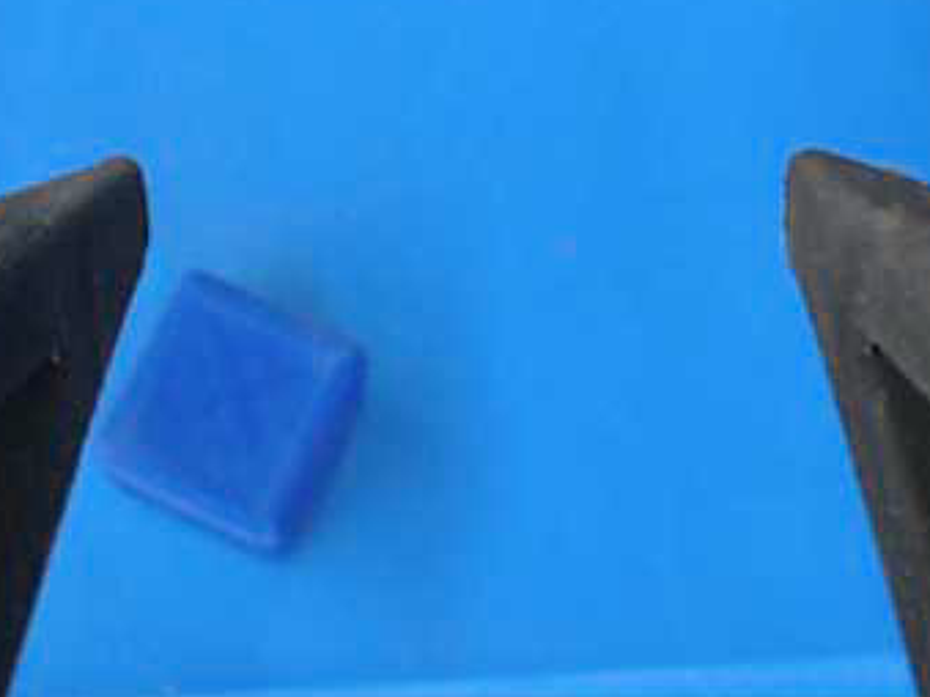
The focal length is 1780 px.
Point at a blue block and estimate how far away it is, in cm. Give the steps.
Pixel: (229, 429)
Endpoints: (187, 513), (285, 317)
Span in pixels = √((285 - 187)² + (513 - 317)²) = 219 px
Physical span ≈ 3.9 cm
Distance = focal length × physical span / span in pixels = 1780 × 3.9 / 219 = 31.7 cm
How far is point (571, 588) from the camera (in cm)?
35.3
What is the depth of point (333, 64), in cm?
38.3
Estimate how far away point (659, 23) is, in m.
0.393
